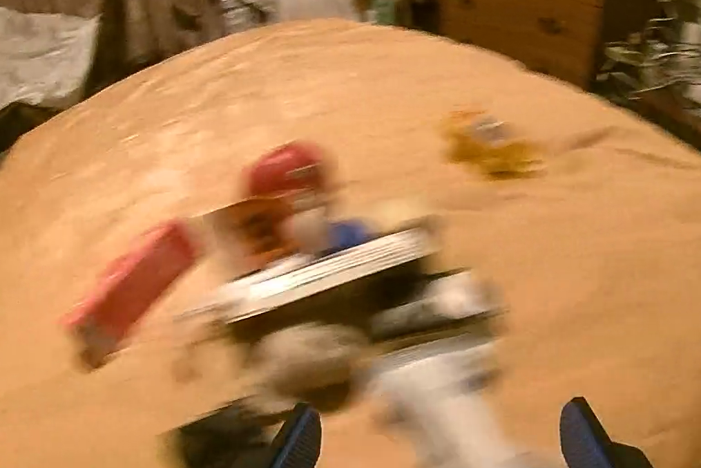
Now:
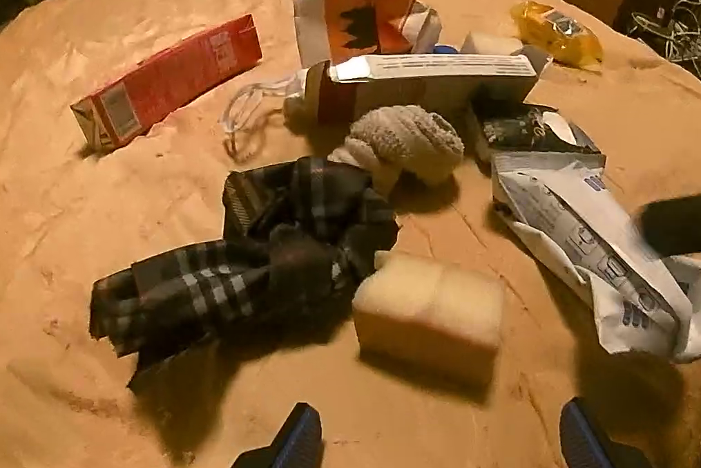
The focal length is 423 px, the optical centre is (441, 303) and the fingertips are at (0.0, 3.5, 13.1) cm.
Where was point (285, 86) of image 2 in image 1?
[210, 305]
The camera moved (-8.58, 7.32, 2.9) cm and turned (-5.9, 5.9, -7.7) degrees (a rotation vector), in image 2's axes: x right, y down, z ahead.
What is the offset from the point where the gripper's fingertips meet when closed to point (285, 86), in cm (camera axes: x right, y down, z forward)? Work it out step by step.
In image 1: (210, 305)
Lens distortion: too large to triangulate
Depth by eye ≈ 19.8 cm
Right of the camera ≈ -8.6 cm
Down from the camera ≈ -11.9 cm
Offset = (right, down, depth) − fingertips = (-8.6, -11.9, 19.8) − (0.0, 3.5, 13.1) = (-8.6, -15.4, 6.7) cm
If I closed now, would that point be between the fingertips? no
